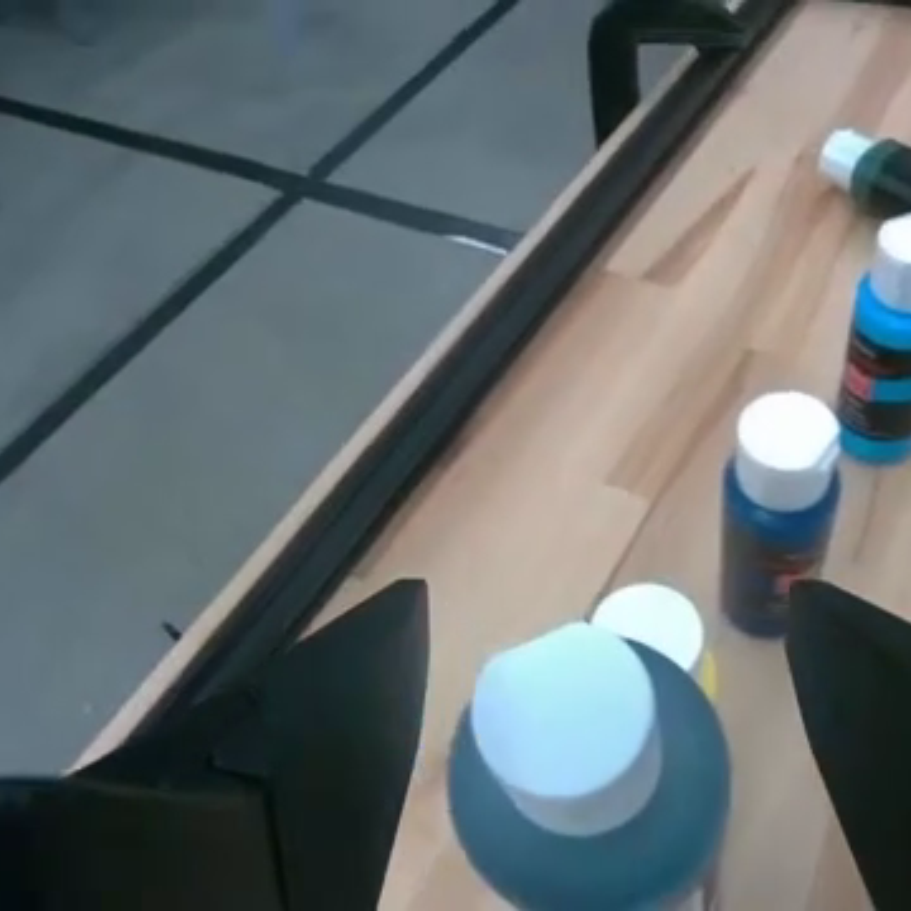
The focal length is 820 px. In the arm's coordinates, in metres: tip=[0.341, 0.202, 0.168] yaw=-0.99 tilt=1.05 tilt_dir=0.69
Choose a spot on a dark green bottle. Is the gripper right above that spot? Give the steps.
Dark green bottle: at (892, 175)
Where the gripper would land: (642, 666)
Error right in the picture ≈ 0.125 m
Error up in the picture ≈ 0.293 m
Picture right, in the arm's axes = (cos(yaw), sin(yaw)) = (cos(-0.99), sin(-0.99)) = (0.549, -0.836)
Picture up, in the arm's axes = (-sin(yaw), cos(yaw)) = (0.836, 0.549)
Move = error right * picture right + error up * picture up = 0.125 * (0.549, -0.836) + 0.293 * (0.836, 0.549) = (0.314, 0.056) m
New position = tip + move = (0.341, 0.202) + (0.314, 0.056) = (0.655, 0.258) m
Distance to move = sqrt(0.314^2 + 0.056^2) = 0.319 m
Lined up (within 0.02 m)? 0.319 >= 0.02, so no
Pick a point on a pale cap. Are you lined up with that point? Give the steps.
Pale cap: at (585, 773)
Where the gripper would land: (642, 666)
Error right in the picture ≈ -0.009 m
Error up in the picture ≈ -0.014 m
Picture right, in the arm's axes = (cos(yaw), sin(yaw)) = (cos(-0.99), sin(-0.99)) = (0.549, -0.836)
Picture up, in the arm's axes = (-sin(yaw), cos(yaw)) = (0.836, 0.549)
Move = error right * picture right + error up * picture up = -0.009 * (0.549, -0.836) + (-0.014) * (0.836, 0.549) = (-0.017, 0.000) m
New position = tip + move = (0.341, 0.202) + (-0.017, 0.000) = (0.324, 0.202) m
Distance to move = sqrt((-0.017)^2 + 0.000^2) = 0.017 m
Lined up (within 0.02 m)? 0.017 < 0.02, so yes
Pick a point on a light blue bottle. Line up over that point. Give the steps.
Light blue bottle: at (904, 340)
Where the gripper would land: (642, 666)
Error right in the picture ≈ 0.089 m
Error up in the picture ≈ 0.150 m
Picture right, in the arm's axes = (cos(yaw), sin(yaw)) = (cos(-0.99), sin(-0.99)) = (0.549, -0.836)
Picture up, in the arm's axes = (-sin(yaw), cos(yaw)) = (0.836, 0.549)
Move = error right * picture right + error up * picture up = 0.089 * (0.549, -0.836) + 0.150 * (0.836, 0.549) = (0.174, 0.008) m
New position = tip + move = (0.341, 0.202) + (0.174, 0.008) = (0.515, 0.210) m
Distance to move = sqrt(0.174^2 + 0.008^2) = 0.174 m
Lined up before moving (within 0.02 m)? 0.174 >= 0.02, so no
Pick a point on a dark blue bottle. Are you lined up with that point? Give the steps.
Dark blue bottle: at (775, 514)
Where the gripper would land: (642, 666)
Error right in the picture ≈ 0.034 m
Error up in the picture ≈ 0.082 m
Picture right, in the arm's axes = (cos(yaw), sin(yaw)) = (cos(-0.99), sin(-0.99)) = (0.549, -0.836)
Picture up, in the arm's axes = (-sin(yaw), cos(yaw)) = (0.836, 0.549)
Move = error right * picture right + error up * picture up = 0.034 * (0.549, -0.836) + 0.082 * (0.836, 0.549) = (0.087, 0.017) m
New position = tip + move = (0.341, 0.202) + (0.087, 0.017) = (0.428, 0.219) m
Distance to move = sqrt(0.087^2 + 0.017^2) = 0.089 m
Lined up (within 0.02 m)? 0.089 >= 0.02, so no
